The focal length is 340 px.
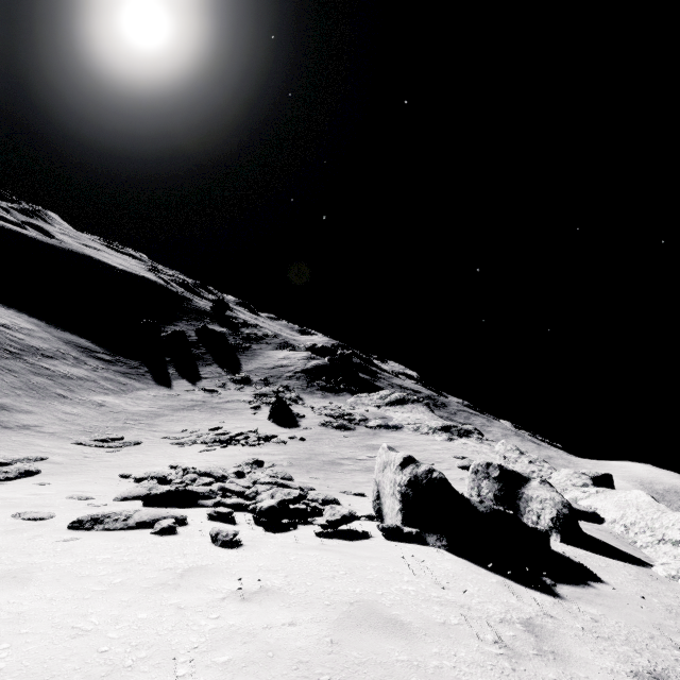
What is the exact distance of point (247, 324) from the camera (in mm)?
70812

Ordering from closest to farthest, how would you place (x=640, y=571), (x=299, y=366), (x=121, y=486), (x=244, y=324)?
(x=640, y=571), (x=121, y=486), (x=299, y=366), (x=244, y=324)

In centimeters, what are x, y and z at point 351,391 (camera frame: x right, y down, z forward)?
(148, 683, 4506)

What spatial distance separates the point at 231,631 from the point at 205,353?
52.2 metres

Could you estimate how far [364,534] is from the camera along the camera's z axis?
747 cm

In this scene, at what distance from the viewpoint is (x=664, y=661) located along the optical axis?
394 centimetres

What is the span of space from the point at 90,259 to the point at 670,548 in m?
89.4

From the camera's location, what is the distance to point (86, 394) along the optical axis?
30062 millimetres

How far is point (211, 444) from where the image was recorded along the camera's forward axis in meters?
22.2

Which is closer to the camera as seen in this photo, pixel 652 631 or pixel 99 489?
pixel 652 631

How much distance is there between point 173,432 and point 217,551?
23.6 metres

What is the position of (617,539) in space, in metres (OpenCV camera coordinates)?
(9.20, 6.60, 11.26)

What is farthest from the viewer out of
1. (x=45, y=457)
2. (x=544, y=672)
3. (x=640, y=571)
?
(x=45, y=457)

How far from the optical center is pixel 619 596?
5.82 meters

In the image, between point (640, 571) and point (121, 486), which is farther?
point (121, 486)

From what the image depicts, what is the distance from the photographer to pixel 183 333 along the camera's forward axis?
2143 inches

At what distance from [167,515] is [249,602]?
14.3ft

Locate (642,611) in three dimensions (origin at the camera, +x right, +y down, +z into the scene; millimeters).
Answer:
(4803, 4313, 5402)

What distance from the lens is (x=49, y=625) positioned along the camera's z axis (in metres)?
3.16

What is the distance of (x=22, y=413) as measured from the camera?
889 inches

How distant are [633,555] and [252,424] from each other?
2540cm

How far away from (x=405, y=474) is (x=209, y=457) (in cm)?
1464

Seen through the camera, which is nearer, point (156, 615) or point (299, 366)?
point (156, 615)
